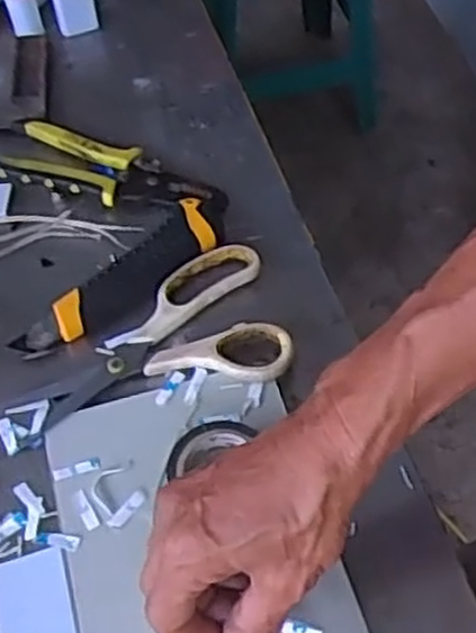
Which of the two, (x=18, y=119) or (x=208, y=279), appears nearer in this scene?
(x=208, y=279)

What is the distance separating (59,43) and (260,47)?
1.310 m

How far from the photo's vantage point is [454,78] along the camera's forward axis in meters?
1.809

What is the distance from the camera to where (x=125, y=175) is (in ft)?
2.042

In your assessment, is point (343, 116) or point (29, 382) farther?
point (343, 116)

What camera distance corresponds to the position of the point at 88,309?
557 millimetres

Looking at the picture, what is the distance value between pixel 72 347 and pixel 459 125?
1389mm

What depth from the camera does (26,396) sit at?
0.527 meters

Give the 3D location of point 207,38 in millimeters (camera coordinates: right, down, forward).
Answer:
(-26, -242, 738)

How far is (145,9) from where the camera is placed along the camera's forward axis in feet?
2.471

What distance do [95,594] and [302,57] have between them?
70.28 inches

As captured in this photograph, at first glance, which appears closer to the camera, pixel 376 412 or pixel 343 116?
pixel 376 412

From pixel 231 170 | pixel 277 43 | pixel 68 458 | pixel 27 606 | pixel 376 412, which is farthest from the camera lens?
pixel 277 43

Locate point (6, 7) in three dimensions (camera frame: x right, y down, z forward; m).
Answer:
(-0.192, -0.258, 0.718)

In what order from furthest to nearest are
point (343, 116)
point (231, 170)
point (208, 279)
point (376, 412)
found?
1. point (343, 116)
2. point (231, 170)
3. point (208, 279)
4. point (376, 412)

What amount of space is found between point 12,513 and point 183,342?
14.0 cm

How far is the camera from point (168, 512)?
15.11 inches

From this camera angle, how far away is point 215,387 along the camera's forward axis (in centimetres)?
52.1

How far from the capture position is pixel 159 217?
1.958 ft

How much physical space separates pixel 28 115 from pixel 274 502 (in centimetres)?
41.6

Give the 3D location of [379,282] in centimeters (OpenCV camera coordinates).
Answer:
(25.2, -6.0, 150.0)

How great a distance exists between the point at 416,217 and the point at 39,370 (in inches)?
47.53

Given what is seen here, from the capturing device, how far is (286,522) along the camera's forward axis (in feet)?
1.193
